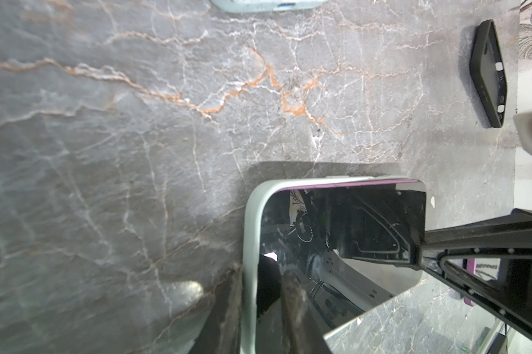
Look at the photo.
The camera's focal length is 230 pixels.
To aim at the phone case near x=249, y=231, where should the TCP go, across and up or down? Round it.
0 cm to the left, then 2 cm up.
